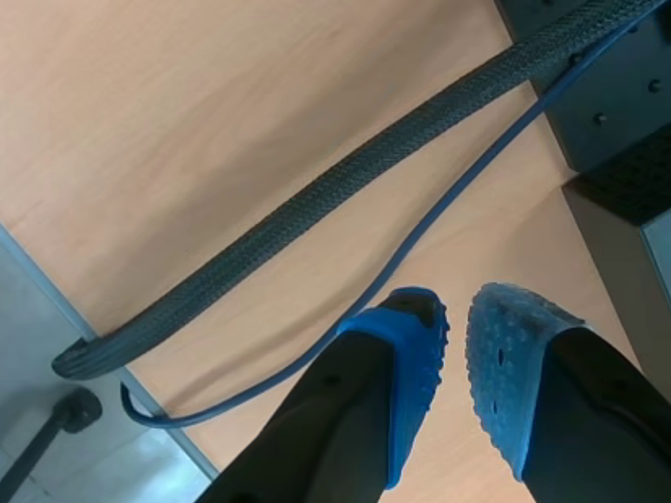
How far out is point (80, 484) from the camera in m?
1.109

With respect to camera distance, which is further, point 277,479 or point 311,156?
point 311,156

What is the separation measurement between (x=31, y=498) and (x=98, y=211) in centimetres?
100.6

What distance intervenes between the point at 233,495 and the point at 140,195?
252 mm

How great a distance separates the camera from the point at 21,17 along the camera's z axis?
0.906 ft

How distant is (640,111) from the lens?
30.7cm

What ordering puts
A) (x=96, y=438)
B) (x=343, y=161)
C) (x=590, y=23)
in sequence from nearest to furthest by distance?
(x=590, y=23), (x=343, y=161), (x=96, y=438)

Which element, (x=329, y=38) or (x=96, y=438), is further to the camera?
(x=96, y=438)

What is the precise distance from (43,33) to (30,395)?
0.926 m

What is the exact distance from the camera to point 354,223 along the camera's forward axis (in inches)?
12.44

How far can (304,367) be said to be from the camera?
0.336 meters

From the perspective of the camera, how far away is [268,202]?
0.308 meters

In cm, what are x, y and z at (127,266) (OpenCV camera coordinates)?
(-9.7, 0.8, 31.1)

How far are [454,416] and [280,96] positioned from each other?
196 millimetres

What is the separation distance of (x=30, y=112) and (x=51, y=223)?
0.049 meters

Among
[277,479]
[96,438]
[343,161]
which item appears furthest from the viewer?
[96,438]

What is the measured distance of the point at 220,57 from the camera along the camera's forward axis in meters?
0.287

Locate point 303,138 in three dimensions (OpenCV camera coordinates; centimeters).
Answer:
(-1.4, -5.2, 30.0)

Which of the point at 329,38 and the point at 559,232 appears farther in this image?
the point at 559,232

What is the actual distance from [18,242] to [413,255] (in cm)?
18.4

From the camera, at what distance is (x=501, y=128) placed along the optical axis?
1.012 feet

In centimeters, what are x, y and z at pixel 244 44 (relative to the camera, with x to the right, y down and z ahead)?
(-3.9, -8.9, 28.6)

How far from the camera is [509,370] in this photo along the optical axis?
0.108 metres
